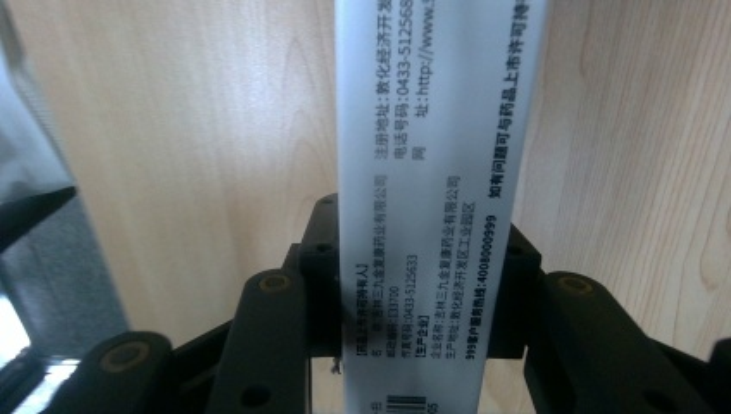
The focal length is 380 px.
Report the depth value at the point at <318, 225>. Roughly 9.1 centimetres
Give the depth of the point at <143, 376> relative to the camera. Roughly 5.2 centimetres
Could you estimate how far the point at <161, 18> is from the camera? Roughly 16.4 centimetres
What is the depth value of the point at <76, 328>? Roughly 107.4 centimetres
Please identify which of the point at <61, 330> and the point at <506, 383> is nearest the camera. The point at <506, 383>
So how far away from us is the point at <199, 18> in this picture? Roughly 16.4 centimetres
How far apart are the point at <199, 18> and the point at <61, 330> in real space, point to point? Roughly 130.1 centimetres
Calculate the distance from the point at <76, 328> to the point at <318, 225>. Roughly 132.7 centimetres
